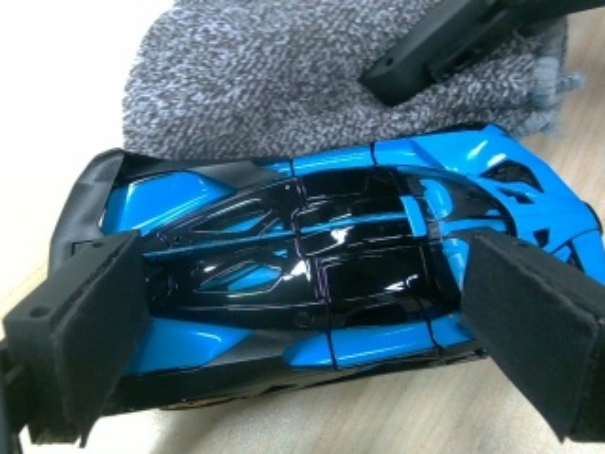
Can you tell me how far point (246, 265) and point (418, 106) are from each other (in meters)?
0.08

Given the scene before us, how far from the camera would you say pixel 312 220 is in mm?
97

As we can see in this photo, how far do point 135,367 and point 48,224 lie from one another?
82mm

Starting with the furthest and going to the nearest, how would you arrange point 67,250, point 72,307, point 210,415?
1. point 210,415
2. point 67,250
3. point 72,307

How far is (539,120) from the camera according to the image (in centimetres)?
13.9

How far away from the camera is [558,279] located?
0.233ft

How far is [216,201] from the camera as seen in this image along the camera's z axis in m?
0.10

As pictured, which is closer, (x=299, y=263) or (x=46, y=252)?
(x=299, y=263)

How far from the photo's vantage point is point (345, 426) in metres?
0.11

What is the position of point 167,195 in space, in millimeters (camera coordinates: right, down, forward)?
(-33, -8, 99)

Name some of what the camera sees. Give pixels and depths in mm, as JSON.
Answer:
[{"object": "grey cloth", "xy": [290, 76], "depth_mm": 125}, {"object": "blue toy car", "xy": [309, 235], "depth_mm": 95}]

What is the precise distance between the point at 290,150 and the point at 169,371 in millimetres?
74

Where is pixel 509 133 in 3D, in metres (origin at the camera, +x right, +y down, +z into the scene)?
(0.065, -0.030, 0.136)

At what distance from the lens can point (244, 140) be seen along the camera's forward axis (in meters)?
0.12

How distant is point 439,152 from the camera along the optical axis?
4.45 inches

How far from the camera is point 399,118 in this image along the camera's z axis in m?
0.13

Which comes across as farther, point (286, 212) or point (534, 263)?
point (286, 212)

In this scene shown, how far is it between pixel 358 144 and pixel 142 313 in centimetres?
7.9
